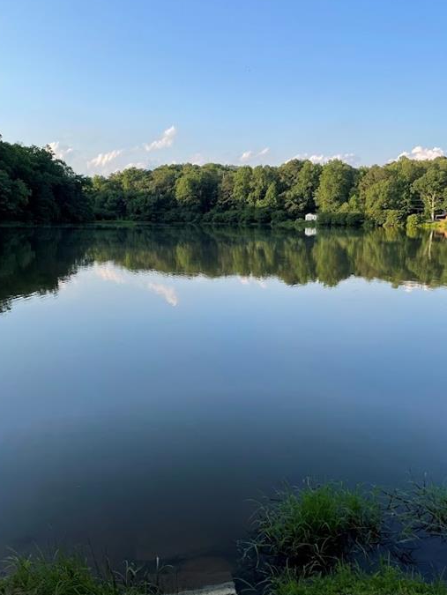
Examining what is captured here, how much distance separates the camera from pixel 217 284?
20.0 meters

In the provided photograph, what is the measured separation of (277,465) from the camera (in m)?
5.69

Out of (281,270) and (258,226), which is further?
(258,226)

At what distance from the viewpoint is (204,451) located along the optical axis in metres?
5.98

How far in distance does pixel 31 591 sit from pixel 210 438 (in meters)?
3.21

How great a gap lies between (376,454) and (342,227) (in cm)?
6642

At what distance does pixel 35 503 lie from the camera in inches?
194

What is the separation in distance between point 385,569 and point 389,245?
3806cm

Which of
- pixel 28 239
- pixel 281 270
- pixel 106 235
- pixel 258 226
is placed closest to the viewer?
pixel 281 270

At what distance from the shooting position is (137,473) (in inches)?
215

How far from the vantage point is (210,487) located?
520 centimetres

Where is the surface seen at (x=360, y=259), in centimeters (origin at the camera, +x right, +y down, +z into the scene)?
(847, -235, 3018)

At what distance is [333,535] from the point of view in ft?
13.9

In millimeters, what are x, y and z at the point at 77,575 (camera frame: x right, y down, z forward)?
(-1020, 1936, 3417)

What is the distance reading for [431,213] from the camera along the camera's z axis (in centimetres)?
6753

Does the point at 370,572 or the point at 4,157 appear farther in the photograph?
the point at 4,157

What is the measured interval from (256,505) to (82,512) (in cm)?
170

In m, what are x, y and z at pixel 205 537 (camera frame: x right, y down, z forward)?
(-0.16, 2.15, 4.39)

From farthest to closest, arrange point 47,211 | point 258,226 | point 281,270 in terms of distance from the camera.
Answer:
point 258,226 > point 47,211 > point 281,270

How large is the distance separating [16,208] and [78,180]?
1797 centimetres

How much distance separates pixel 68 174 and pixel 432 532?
6958cm

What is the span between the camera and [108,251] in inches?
1293
